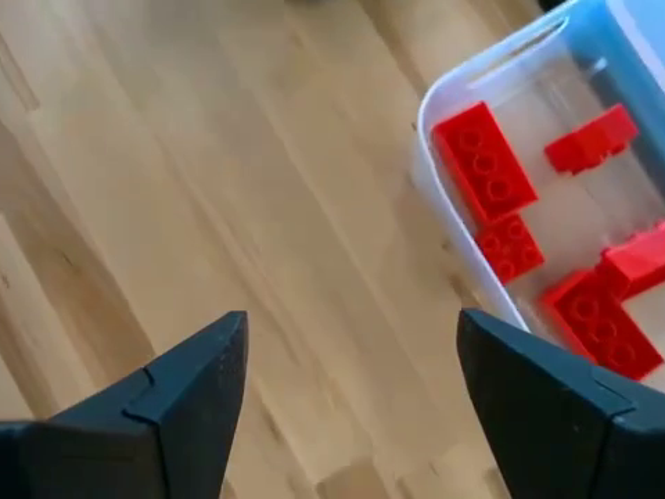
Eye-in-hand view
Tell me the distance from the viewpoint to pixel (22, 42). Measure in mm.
I'd estimate 279 millimetres.
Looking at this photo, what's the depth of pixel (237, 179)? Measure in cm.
The camera is 27.6 centimetres from pixel (237, 179).
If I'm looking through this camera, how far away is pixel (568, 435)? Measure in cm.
6.7 centimetres from the camera.
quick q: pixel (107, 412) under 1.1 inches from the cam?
No.
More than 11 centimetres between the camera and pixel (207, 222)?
Yes.
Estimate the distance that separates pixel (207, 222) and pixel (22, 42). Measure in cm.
Somewhere around 16.9 centimetres.
